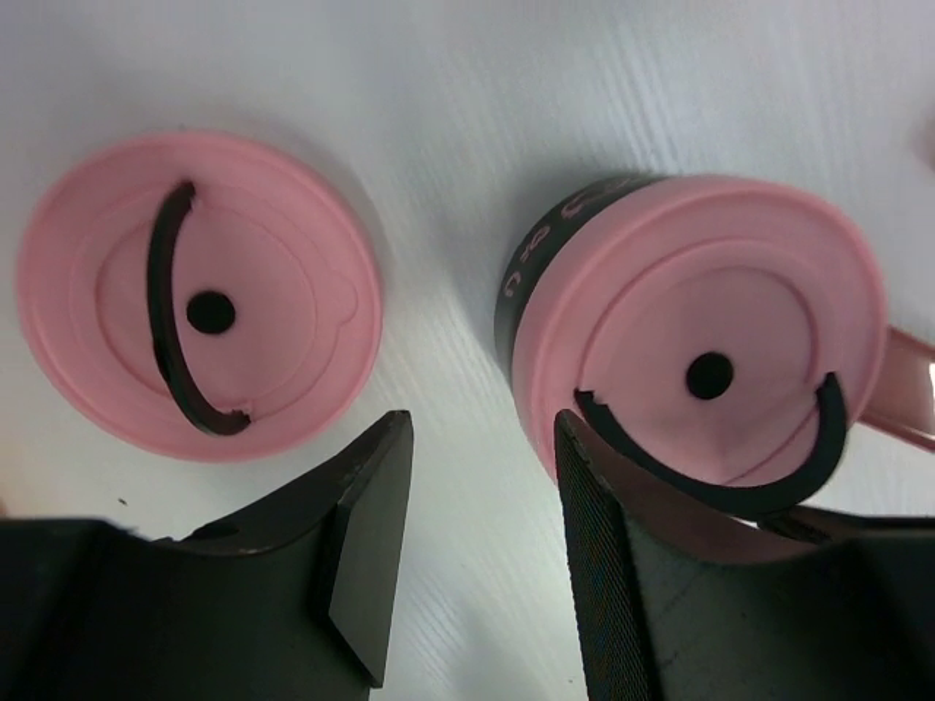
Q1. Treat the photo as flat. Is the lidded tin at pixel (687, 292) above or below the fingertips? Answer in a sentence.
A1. In the photo, the lidded tin at pixel (687, 292) is above the fingertips.

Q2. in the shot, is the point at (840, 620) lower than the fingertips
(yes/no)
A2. Yes.

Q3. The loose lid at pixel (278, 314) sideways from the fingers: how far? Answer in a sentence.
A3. Measured sideways from the fingers, the position of the loose lid is 7.3 centimeters to the left.

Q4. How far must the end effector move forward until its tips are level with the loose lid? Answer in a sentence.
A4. The approach-axis offset between the TCP and the loose lid is 6.2 centimeters.

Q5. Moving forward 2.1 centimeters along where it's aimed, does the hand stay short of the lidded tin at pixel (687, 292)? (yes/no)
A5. Yes.

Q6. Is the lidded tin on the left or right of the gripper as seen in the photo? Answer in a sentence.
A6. With respect to the fingers, the lidded tin is located on the right.

